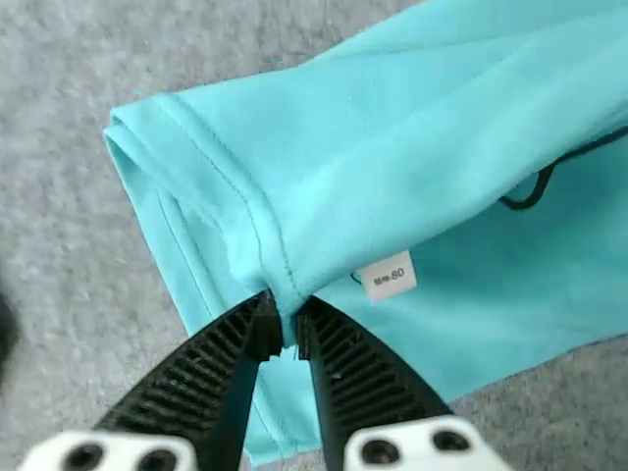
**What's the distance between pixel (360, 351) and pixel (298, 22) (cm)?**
13.4 centimeters

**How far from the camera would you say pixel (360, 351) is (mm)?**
99 millimeters

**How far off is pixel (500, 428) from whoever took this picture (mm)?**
177 millimeters

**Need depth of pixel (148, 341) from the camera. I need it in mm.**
188 millimeters

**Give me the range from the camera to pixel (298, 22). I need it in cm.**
17.7 centimeters

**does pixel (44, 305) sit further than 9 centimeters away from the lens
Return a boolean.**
True

